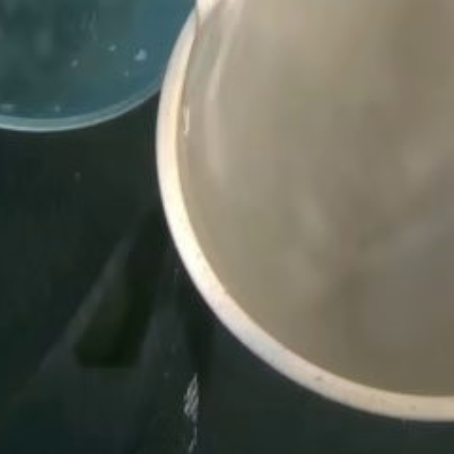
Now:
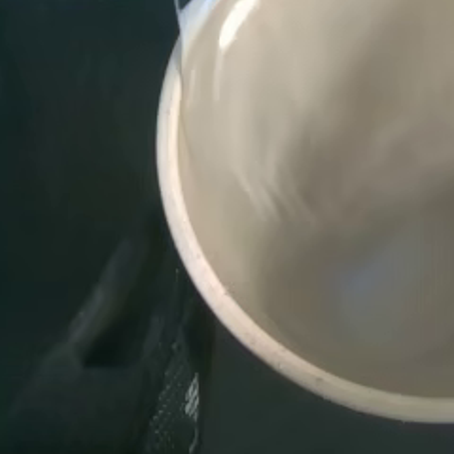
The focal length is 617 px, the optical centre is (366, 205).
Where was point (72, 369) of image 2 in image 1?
on the gripper
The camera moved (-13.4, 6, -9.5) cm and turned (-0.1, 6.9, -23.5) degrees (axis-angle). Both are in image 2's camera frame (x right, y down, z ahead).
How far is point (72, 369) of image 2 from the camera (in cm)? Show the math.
Same point in image 1: it moves with the camera, so can't triangulate
Depth by eye ≈ 7.2 cm
